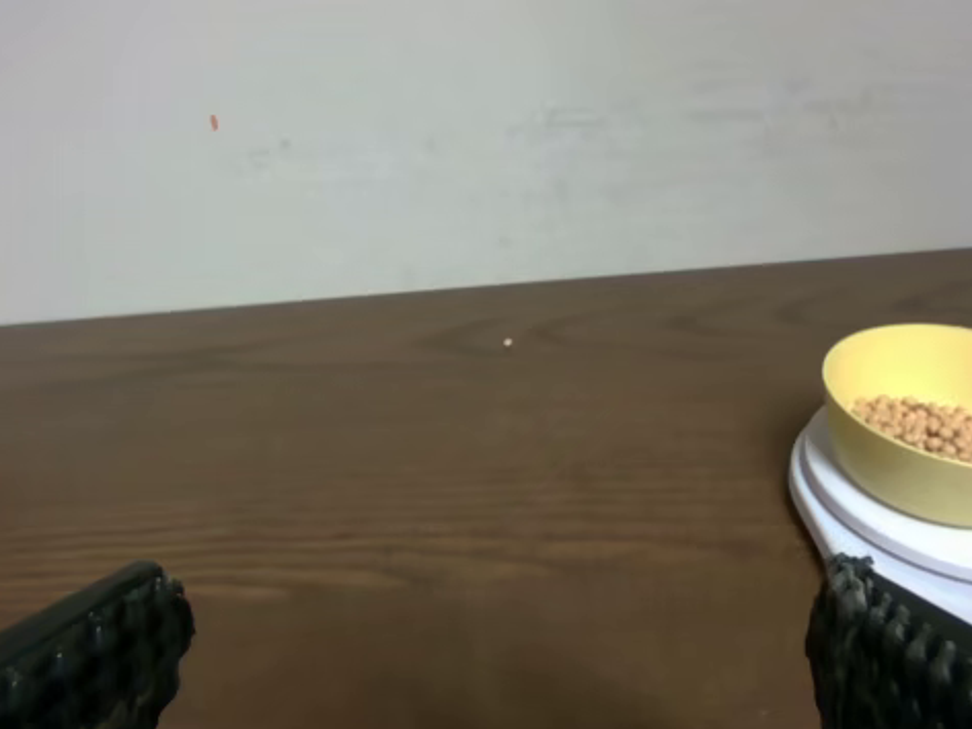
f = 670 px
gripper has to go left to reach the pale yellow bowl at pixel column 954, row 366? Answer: Nope
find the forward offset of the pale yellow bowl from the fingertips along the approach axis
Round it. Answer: Moving straight along its axis, the tool tip reaches the level of the pale yellow bowl after 25 cm.
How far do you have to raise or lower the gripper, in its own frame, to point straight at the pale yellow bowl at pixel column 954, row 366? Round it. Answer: For the arm to point straight at the pale yellow bowl at pixel column 954, row 366, its up/down shift in the gripper's own frame is 8 cm down.
